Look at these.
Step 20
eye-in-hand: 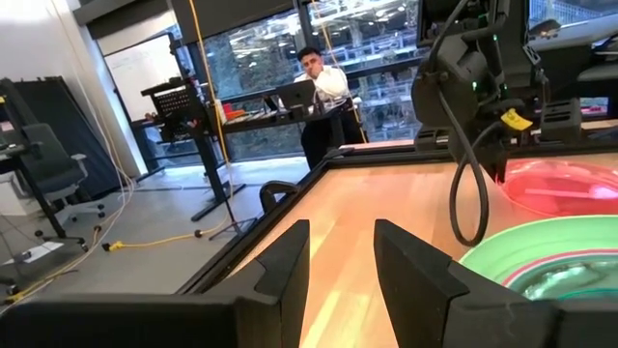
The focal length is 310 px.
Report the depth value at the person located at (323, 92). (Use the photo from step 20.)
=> Approximately 2.18 m.
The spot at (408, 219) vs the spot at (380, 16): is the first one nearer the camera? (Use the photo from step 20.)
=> Yes
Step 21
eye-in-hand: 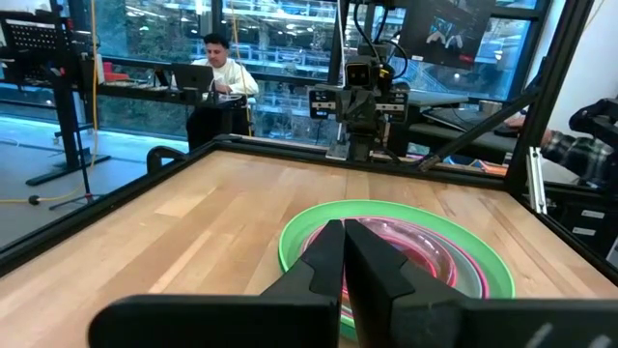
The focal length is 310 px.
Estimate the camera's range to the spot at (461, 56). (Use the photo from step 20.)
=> I'd say 0.29 m.
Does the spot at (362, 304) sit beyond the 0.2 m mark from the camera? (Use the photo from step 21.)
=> No
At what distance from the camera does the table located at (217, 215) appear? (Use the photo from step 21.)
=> The depth is 0.48 m.
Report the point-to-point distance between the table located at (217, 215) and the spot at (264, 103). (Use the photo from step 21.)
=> Just about 3.09 m.
